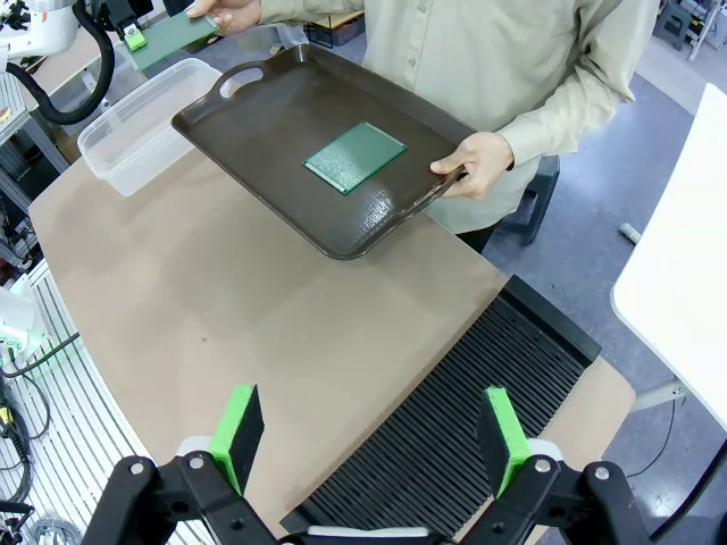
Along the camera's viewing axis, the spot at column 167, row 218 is 70.4 centimetres out.
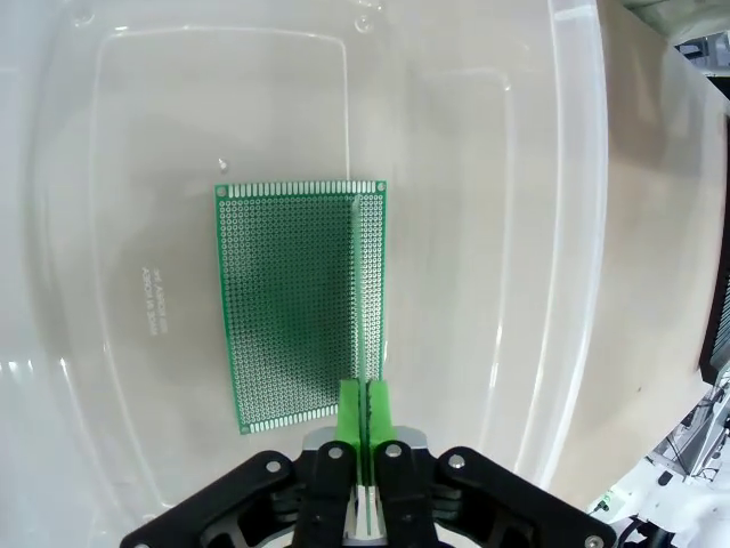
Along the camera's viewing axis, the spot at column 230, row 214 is 16.6 centimetres out.
